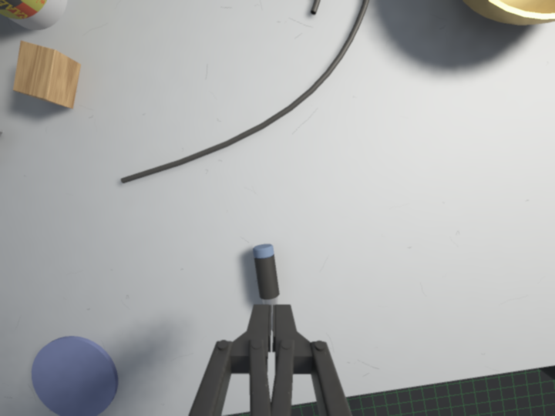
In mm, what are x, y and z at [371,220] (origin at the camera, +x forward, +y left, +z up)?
(222, -85, -11)

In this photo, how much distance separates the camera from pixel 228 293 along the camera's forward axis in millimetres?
236

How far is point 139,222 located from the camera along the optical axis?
234 mm

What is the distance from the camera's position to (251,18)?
211 mm

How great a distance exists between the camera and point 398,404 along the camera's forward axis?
3.803 feet

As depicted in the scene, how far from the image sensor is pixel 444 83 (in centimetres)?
20.7

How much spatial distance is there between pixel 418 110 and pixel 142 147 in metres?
0.25

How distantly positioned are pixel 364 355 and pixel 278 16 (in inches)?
12.45

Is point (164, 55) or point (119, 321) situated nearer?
point (164, 55)

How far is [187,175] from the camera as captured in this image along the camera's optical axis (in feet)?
0.74

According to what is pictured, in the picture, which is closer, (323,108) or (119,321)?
(323,108)

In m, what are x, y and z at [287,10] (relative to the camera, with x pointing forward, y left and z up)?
(0.209, -0.009, 0.168)

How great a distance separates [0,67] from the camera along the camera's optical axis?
227 mm

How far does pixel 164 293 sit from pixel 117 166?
0.423ft

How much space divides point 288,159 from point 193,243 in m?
0.12

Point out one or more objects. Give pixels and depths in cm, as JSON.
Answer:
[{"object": "coaster", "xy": [75, 377], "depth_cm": 24.9}, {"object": "block", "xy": [46, 75], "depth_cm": 20.0}, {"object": "marker", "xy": [267, 274], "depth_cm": 21.3}]

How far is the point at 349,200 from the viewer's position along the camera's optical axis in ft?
0.73
